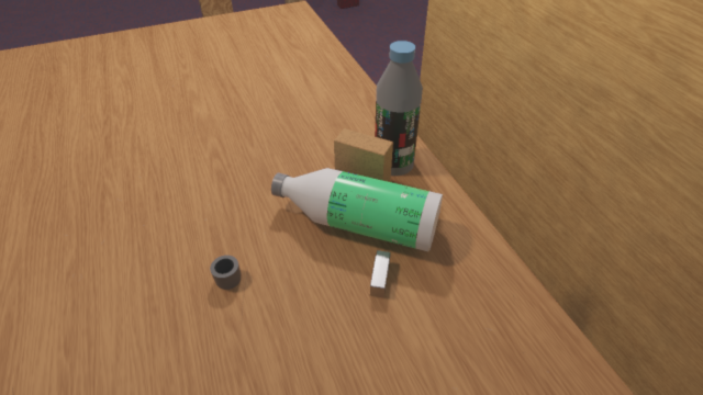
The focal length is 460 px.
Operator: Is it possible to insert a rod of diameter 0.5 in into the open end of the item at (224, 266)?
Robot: yes
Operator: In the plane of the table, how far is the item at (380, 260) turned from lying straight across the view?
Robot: 79 deg
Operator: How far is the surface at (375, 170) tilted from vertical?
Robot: 0 deg
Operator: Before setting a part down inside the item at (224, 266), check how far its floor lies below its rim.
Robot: 0.7 in
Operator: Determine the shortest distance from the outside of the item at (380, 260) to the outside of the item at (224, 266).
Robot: 5.8 in
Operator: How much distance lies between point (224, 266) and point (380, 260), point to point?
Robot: 7.0 in
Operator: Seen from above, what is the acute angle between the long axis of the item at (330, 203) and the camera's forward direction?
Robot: 70 deg
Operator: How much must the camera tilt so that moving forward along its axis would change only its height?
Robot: 45 deg
